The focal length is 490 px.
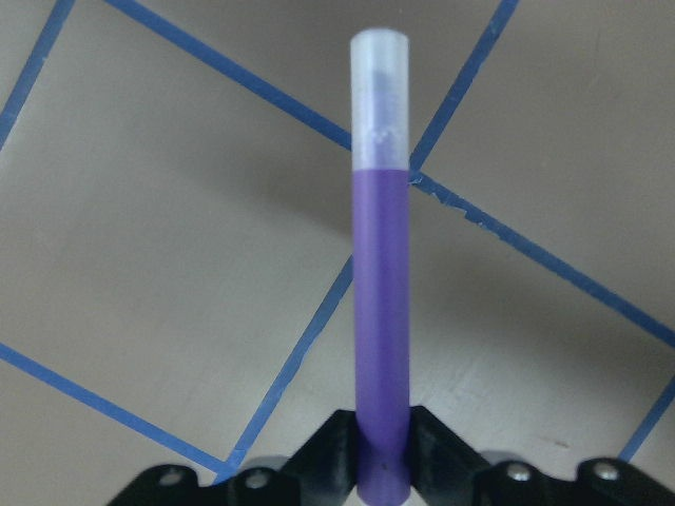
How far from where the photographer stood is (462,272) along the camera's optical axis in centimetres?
32.9

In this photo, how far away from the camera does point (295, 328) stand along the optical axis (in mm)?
333

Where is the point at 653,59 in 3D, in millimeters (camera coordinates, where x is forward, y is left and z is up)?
(314, -202, 126)

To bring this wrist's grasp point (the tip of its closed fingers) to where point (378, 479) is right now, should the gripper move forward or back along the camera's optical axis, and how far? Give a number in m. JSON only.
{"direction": "back", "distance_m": 0.049}

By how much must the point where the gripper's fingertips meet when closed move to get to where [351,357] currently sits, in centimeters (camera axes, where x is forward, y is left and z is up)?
(17.6, 0.5, -1.3)

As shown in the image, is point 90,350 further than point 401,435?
Yes

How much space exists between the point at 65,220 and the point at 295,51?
0.19 metres

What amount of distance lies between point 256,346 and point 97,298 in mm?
111

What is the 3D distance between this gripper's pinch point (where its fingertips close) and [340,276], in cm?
17.4

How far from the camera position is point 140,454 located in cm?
34.3

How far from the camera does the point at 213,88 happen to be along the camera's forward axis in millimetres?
311

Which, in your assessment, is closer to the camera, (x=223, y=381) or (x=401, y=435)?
(x=401, y=435)

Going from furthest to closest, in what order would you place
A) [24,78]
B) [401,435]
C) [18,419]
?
[18,419] > [24,78] > [401,435]

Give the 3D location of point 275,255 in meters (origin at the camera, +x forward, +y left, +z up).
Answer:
(0.326, 0.043, 0.000)

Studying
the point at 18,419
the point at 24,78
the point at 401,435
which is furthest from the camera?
the point at 18,419

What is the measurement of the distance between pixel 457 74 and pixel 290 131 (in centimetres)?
11.3

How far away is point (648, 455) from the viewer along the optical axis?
350 millimetres

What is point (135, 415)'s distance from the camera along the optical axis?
0.34 m

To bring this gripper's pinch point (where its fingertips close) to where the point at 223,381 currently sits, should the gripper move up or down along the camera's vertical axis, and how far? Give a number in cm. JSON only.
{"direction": "down", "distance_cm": 2.9}

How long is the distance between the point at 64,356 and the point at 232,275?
0.421ft

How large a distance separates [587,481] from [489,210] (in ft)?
0.78

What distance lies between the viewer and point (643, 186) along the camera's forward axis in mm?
324

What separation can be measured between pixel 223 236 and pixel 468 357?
0.19m

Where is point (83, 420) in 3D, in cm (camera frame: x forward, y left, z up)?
(33.9, 17.8, -11.5)

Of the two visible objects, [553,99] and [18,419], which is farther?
[18,419]

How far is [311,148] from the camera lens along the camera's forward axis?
31.7cm

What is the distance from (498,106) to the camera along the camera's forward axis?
31.6cm
